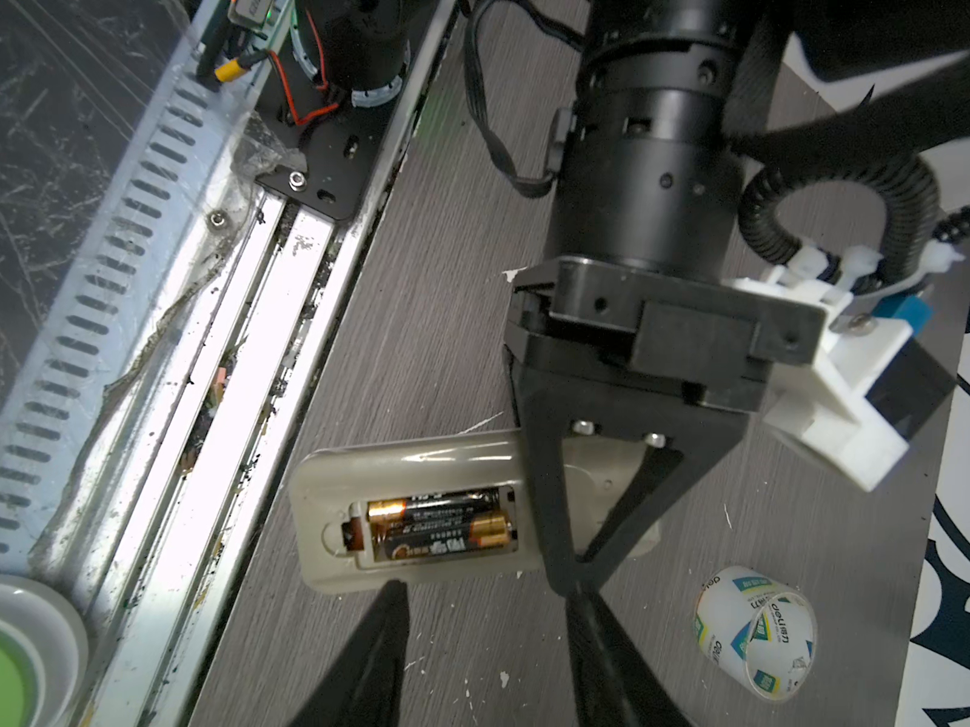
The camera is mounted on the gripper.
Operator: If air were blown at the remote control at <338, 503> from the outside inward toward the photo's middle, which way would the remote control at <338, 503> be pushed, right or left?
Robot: right
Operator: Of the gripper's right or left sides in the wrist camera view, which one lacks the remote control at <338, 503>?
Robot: right
